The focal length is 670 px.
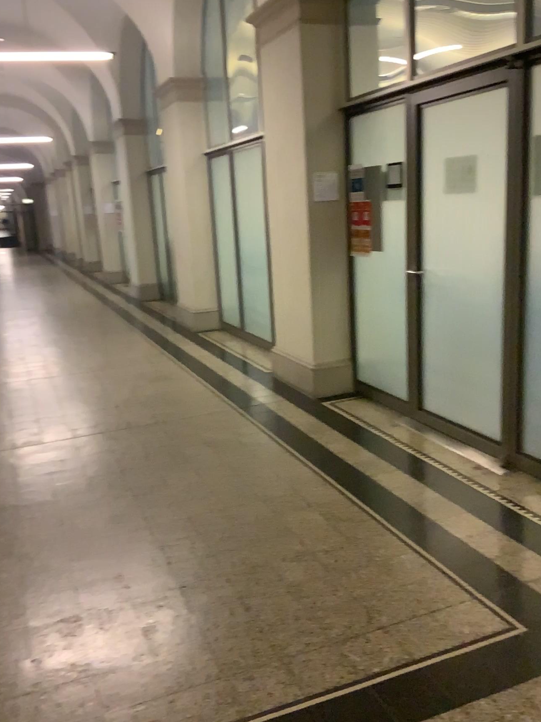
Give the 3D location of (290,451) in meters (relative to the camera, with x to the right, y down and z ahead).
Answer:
(0.12, 0.56, 4.19)

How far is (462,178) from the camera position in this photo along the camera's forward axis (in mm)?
3737

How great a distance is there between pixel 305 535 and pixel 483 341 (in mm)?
1501

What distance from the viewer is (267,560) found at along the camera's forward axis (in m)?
2.93

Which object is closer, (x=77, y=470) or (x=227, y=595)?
(x=227, y=595)

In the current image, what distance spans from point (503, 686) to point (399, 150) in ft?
10.2

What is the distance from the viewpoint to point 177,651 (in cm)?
236

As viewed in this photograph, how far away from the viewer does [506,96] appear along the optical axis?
10.8ft

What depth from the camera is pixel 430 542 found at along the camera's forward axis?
3.00m

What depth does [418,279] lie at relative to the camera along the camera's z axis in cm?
422

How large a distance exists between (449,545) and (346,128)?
3.13m

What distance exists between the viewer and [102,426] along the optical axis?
479cm

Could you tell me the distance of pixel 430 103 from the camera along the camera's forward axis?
12.7ft

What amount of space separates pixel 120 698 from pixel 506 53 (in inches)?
129

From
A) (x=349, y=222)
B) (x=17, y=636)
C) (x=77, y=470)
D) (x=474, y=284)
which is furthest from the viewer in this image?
(x=349, y=222)

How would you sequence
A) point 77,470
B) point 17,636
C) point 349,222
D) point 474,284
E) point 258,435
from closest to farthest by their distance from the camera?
point 17,636
point 474,284
point 77,470
point 258,435
point 349,222

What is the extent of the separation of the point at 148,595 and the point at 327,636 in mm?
752

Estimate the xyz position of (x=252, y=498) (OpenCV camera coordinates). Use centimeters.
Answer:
(-10, 73, 355)

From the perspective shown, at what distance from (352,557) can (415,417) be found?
1.76 m

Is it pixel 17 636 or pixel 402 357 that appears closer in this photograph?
pixel 17 636

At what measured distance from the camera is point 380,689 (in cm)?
214

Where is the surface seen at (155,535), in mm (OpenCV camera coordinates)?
(-547, 829, 3187)
